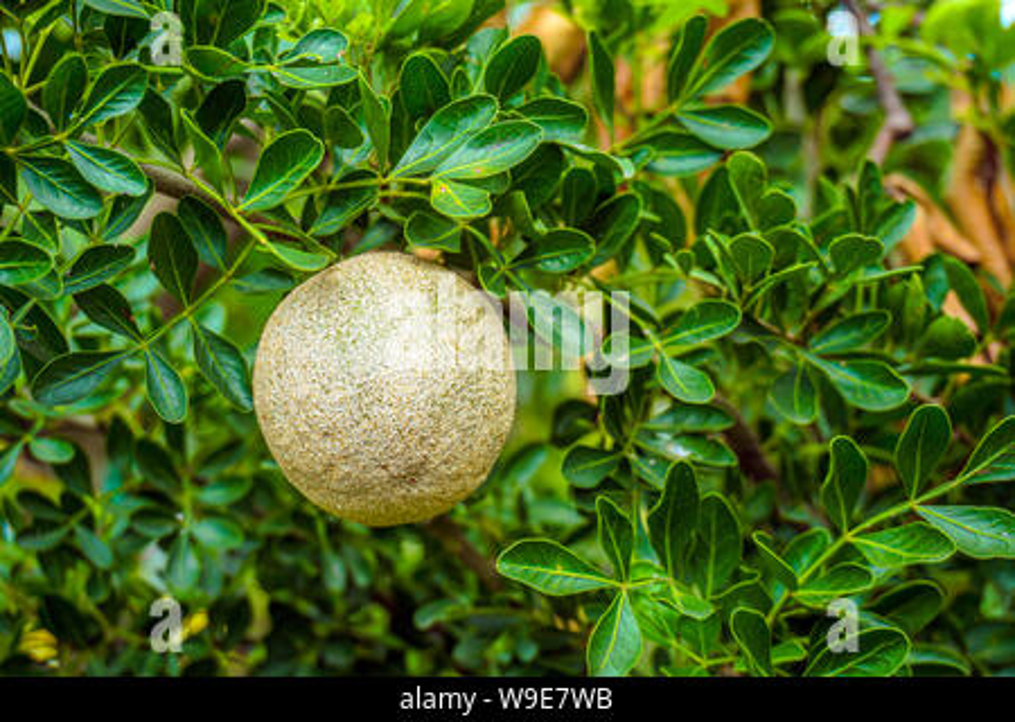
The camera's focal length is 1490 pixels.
Is the beige speckled shell located at (384, 389) small enough across to fit a 1.5 in opening? Return a boolean. false
1 in: is the green leaf located at (675, 517) wider than that? Return a boolean. false
What distance separates the green leaf located at (675, 517) from the beige speckled shell located at (384, 389) in inches? No need to be exact. Leave out the unit. 4
In this picture, how far from the camera is the beige speckled shell located at (384, 389) in inches? No need to be exact. Leave out the unit. 15
